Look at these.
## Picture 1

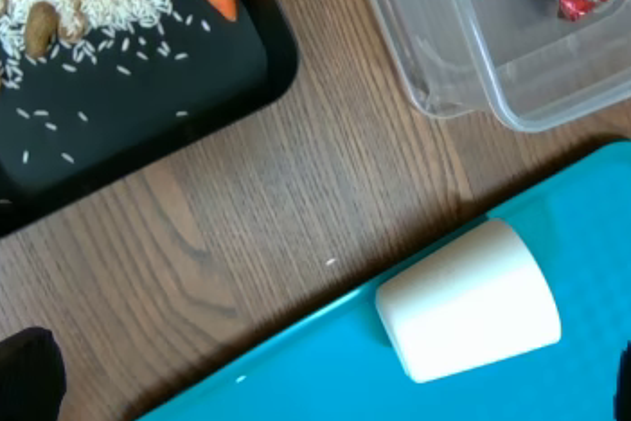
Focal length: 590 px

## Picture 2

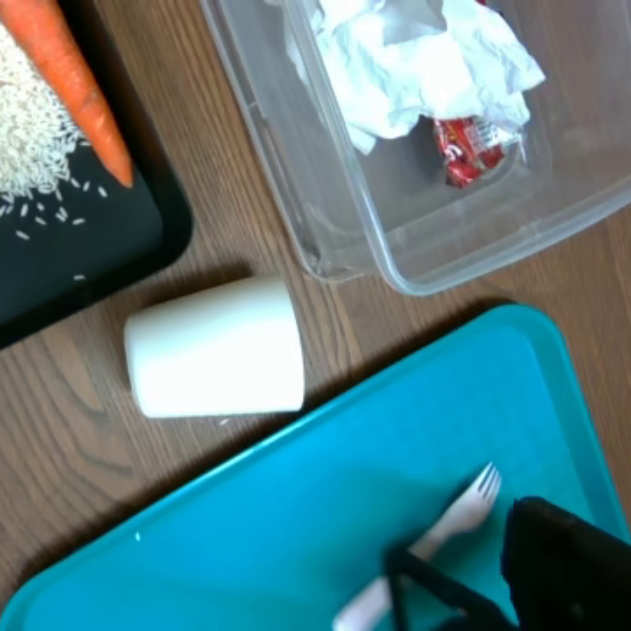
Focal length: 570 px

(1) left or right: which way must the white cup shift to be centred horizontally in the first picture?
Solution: Left
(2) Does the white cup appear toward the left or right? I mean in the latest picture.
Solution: Left
